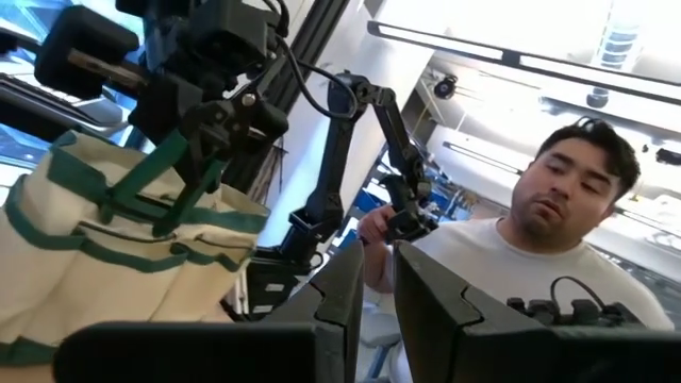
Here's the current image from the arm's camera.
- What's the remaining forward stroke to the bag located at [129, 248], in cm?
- Moving straight along its axis, the tool tip reaches the level of the bag located at [129, 248] after 11.8 cm.
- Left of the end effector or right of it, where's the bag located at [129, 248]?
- With respect to the fingers, the bag located at [129, 248] is located on the left.
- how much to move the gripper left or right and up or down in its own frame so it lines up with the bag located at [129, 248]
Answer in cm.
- In gripper coordinates, pointing the fingers straight at the bag located at [129, 248] calls for a shift of 16.3 cm left and 6.3 cm down.
